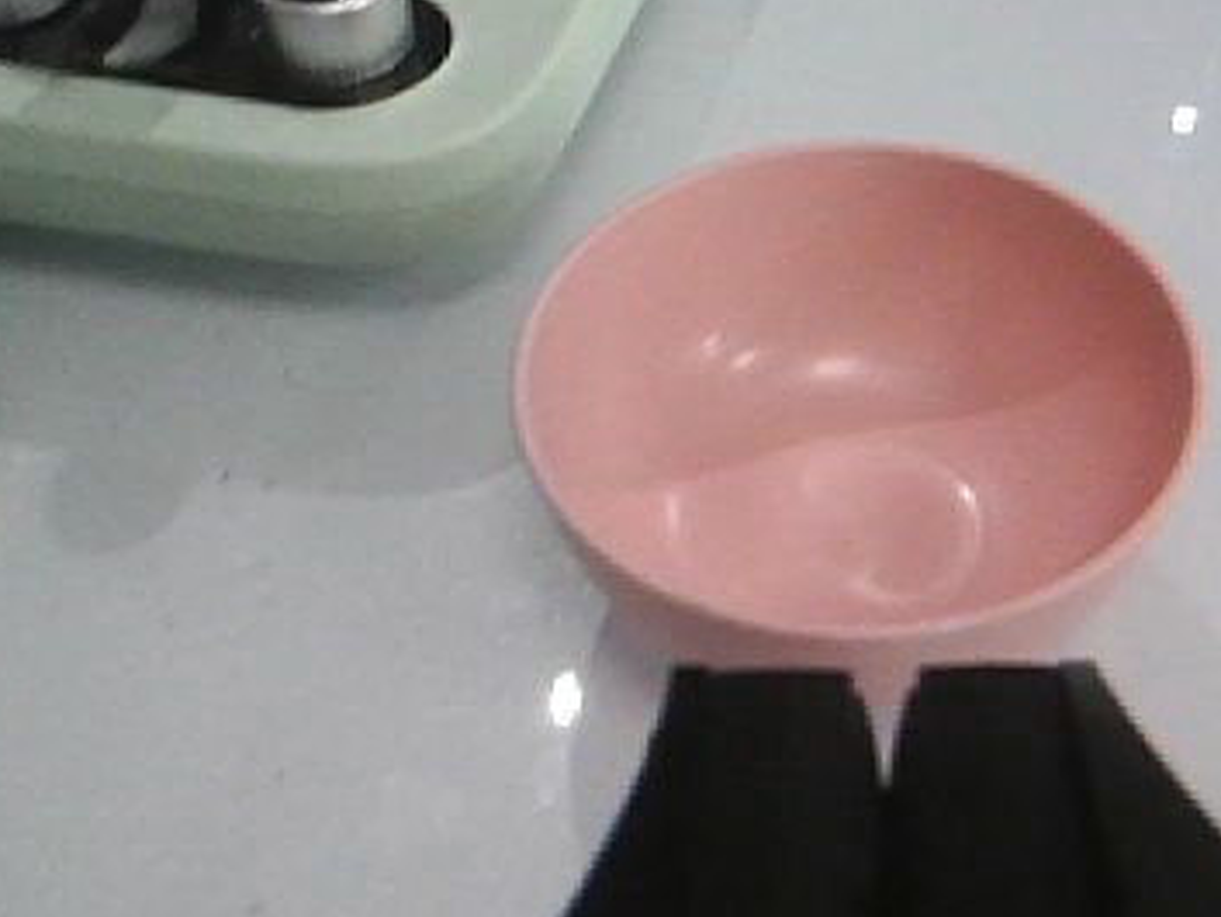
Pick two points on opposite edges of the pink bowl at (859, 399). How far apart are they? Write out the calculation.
True span ≈ 12.7 cm
Edge pixels: (517, 416), (1195, 416)
Span in the image = 1195 - 517 = 678 px
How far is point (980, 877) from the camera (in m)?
0.090
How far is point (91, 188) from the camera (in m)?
0.388
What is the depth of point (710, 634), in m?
0.299
